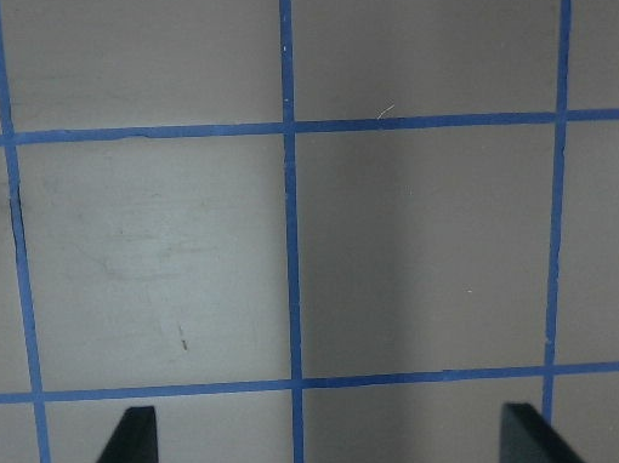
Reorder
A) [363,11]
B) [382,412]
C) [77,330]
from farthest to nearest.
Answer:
[382,412], [77,330], [363,11]

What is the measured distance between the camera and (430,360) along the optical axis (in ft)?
1.765

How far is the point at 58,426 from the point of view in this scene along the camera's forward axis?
0.521 m

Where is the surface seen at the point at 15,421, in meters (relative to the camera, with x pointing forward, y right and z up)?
(0.517, -0.275, -0.177)

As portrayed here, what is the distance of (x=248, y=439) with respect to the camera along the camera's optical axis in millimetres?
539

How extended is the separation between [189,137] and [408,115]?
0.191 m

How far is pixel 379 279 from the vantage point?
519 millimetres

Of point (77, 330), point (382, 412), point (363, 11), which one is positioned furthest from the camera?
point (382, 412)

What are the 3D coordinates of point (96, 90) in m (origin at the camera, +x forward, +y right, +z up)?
(0.466, -0.181, 0.120)

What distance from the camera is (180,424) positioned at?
53.1 centimetres

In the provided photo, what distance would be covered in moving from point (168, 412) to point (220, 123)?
0.274m

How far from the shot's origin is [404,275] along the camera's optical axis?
520 mm

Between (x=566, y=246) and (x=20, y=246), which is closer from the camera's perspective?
(x=20, y=246)

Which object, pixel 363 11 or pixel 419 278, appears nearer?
pixel 363 11

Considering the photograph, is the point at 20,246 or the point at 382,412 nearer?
the point at 20,246

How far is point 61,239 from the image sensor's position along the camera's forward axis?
19.22 inches

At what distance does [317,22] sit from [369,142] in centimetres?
11.1

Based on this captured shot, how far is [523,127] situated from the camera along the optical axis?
0.503m

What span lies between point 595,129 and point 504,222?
11.4 cm

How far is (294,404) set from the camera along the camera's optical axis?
0.536 metres

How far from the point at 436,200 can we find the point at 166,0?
289 millimetres

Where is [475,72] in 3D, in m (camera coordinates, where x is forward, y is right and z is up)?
(0.490, 0.143, 0.139)

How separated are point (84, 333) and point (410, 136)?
344mm
